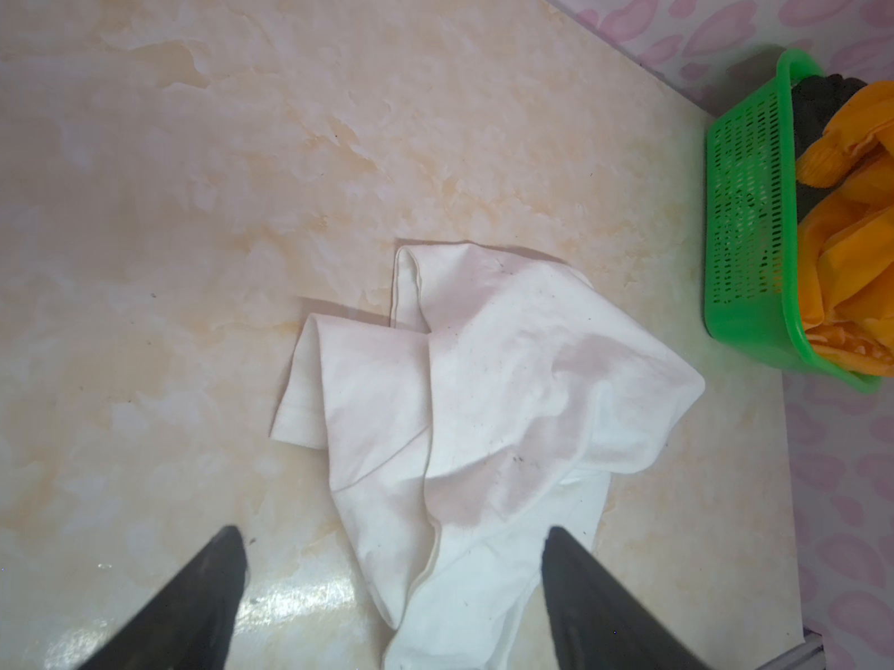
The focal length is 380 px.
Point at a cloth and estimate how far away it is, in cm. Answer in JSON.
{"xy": [480, 412], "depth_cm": 26.4}
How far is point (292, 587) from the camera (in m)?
0.237
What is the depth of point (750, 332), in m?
0.435
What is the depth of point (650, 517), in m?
0.401
